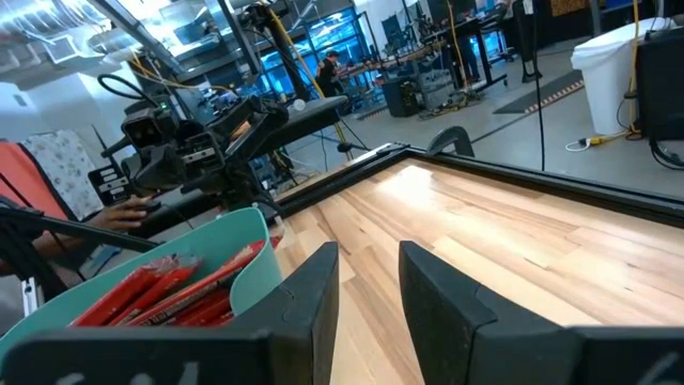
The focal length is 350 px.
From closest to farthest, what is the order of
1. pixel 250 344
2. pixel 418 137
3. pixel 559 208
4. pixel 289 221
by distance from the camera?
1. pixel 250 344
2. pixel 559 208
3. pixel 289 221
4. pixel 418 137

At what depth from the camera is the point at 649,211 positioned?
0.32 meters

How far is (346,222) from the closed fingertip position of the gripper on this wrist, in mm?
465

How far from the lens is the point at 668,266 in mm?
270

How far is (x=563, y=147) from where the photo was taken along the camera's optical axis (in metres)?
2.07

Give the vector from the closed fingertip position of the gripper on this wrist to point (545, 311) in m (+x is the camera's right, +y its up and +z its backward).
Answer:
(0.153, -0.076, -0.166)

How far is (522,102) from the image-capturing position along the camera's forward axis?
10.051 ft

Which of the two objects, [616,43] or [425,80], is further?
[425,80]

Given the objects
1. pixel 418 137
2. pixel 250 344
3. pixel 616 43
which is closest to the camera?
pixel 250 344

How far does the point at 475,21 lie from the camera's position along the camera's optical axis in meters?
3.47

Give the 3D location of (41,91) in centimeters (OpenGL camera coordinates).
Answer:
(-298.6, 102.0, -340.5)

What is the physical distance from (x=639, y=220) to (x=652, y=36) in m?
1.73

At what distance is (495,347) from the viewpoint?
0.05m

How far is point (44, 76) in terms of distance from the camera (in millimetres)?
3449

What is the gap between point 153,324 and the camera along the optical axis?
0.30m

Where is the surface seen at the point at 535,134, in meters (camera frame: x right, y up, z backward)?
(1.319, 0.405, -2.330)

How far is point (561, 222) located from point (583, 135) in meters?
2.19

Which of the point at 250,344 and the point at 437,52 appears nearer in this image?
the point at 250,344

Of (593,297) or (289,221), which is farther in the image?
(289,221)

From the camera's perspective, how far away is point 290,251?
0.56 meters

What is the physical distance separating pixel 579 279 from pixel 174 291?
37.6 cm

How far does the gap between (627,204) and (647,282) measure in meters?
0.10

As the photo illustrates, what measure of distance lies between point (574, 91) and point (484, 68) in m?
0.98

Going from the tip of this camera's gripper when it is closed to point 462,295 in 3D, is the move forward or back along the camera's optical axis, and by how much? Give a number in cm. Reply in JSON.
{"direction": "back", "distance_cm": 3.9}

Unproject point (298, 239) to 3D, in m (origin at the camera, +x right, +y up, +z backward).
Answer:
(-0.072, -0.076, -0.587)

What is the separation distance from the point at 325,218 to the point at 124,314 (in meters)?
0.37

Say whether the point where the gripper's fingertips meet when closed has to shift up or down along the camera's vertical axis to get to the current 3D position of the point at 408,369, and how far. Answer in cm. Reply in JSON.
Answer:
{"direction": "down", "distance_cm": 12.1}
